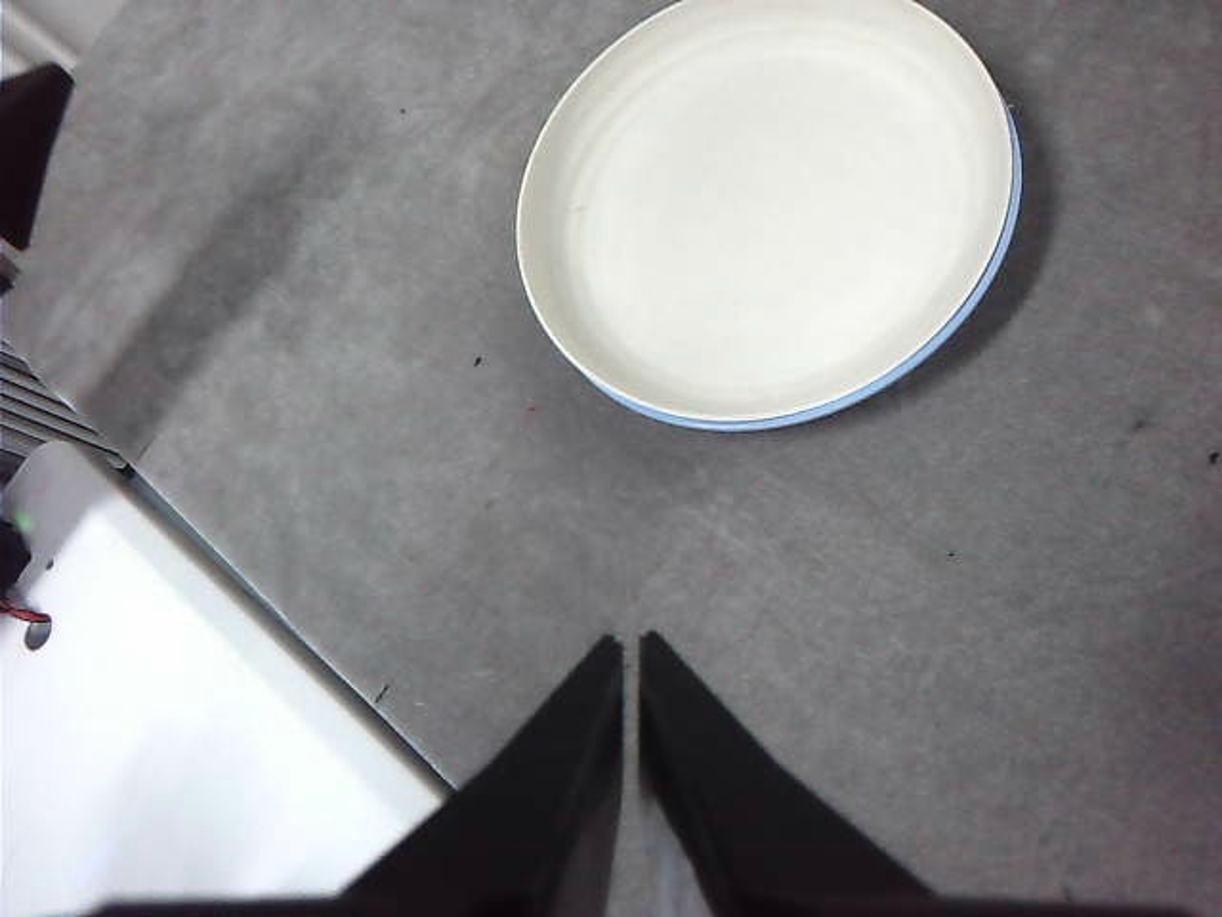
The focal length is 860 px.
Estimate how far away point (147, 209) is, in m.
0.555
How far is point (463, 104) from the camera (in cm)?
47.8
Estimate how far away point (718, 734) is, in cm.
9.1
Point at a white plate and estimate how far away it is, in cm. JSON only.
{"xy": [770, 199], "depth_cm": 37.8}
